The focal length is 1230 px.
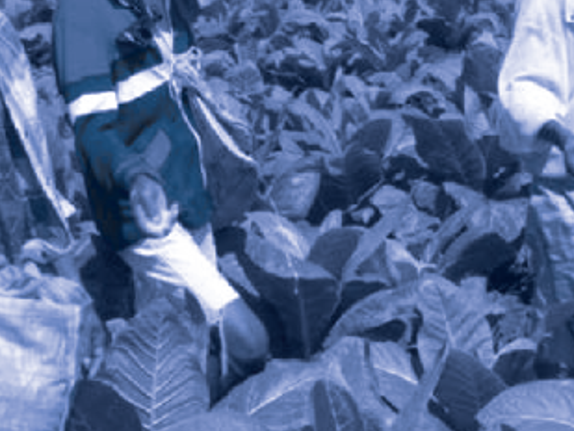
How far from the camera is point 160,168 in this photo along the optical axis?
2.62m

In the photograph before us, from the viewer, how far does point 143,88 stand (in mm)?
2535

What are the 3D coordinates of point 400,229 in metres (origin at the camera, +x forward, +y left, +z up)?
(3.92, -0.36, -0.04)

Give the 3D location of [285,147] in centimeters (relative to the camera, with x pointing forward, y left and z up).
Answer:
(472, 1, 26)

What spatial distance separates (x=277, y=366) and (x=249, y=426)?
0.39 meters

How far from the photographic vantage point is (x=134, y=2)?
2522mm

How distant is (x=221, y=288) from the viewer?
257 cm

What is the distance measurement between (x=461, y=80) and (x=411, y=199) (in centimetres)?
128

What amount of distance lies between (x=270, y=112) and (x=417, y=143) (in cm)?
112

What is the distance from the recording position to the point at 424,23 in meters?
8.07

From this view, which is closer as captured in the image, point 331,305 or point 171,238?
point 171,238

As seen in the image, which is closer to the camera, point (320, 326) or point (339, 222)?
point (320, 326)

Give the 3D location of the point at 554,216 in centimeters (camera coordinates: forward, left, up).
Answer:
(306, -67, 0)

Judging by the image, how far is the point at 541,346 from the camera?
287 centimetres

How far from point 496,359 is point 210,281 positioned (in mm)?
670

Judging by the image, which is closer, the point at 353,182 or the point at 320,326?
the point at 320,326

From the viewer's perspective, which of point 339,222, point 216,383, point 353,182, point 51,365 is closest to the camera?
point 51,365

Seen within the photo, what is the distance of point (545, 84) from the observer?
294cm

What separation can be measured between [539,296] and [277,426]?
3.46ft

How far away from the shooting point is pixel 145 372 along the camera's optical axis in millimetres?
2353

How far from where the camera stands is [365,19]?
740cm

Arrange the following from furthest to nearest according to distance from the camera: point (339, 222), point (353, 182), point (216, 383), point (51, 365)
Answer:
point (353, 182), point (339, 222), point (216, 383), point (51, 365)

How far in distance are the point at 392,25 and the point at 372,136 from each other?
125 inches
